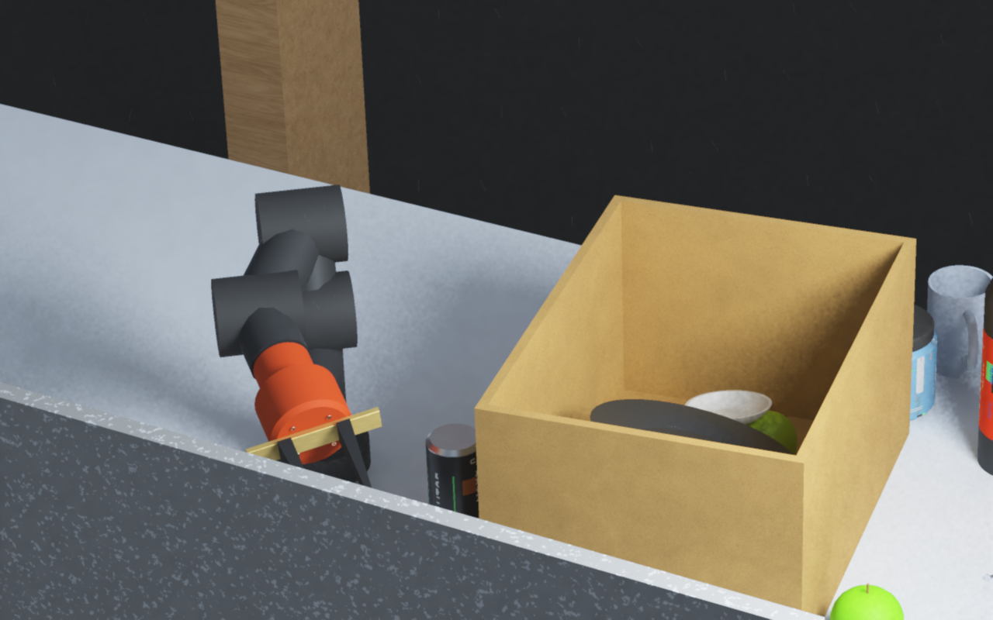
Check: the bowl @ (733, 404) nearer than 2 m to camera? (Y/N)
N
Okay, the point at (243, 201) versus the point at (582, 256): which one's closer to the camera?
the point at (582, 256)
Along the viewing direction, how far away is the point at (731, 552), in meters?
around 3.05 m
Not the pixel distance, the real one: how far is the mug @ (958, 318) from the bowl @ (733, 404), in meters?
around 0.27 m
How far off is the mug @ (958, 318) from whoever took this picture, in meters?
around 3.46 m
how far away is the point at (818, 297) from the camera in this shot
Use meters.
around 3.36 m
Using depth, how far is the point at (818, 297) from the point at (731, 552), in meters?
around 0.39 m
